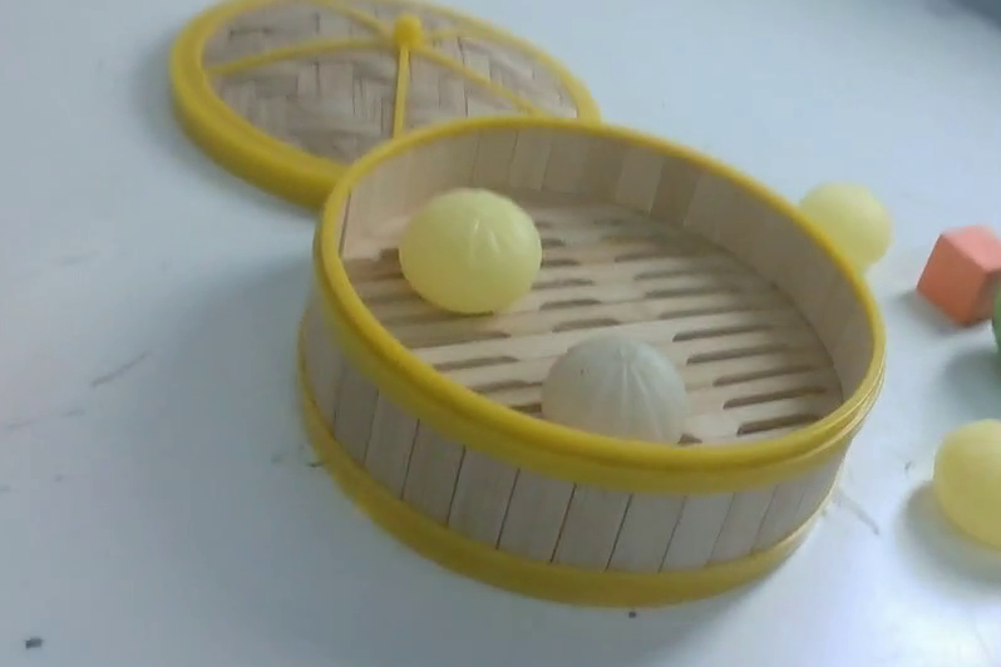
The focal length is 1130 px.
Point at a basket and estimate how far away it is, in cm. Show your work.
Position in the image: (577, 515)
Endpoints: (317, 283), (847, 445)
Size in pixels = sqrt((847 - 317)^2 + (445 - 283)^2) = 554 px
Real size ≈ 19.1 cm
Depth = focal length * real size / size in pixels = 1130 * 19.1 / 554 = 39.0 cm
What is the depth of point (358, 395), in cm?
37.5
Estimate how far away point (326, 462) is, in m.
0.40
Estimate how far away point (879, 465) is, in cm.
48.5
